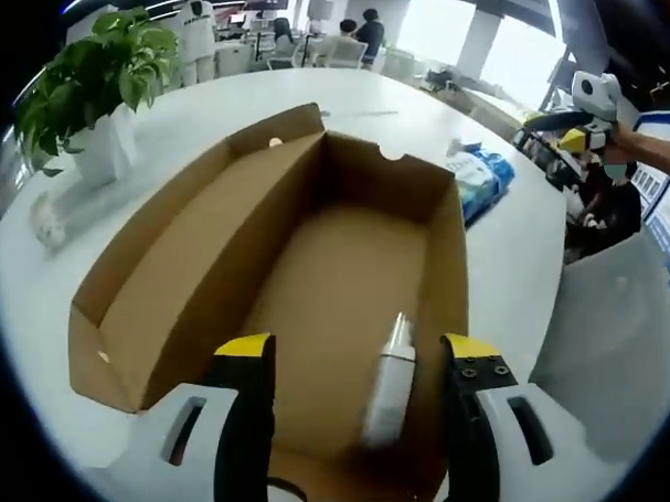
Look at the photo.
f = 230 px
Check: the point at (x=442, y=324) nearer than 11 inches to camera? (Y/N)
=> Y.
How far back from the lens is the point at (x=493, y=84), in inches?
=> 112.1 inches.
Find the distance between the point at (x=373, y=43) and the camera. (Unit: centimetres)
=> 221.6 centimetres.
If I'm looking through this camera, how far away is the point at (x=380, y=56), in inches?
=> 102.2 inches.
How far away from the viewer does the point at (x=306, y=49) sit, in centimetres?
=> 229.2 centimetres.
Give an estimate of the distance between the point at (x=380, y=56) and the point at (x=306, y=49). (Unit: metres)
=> 1.148 metres.
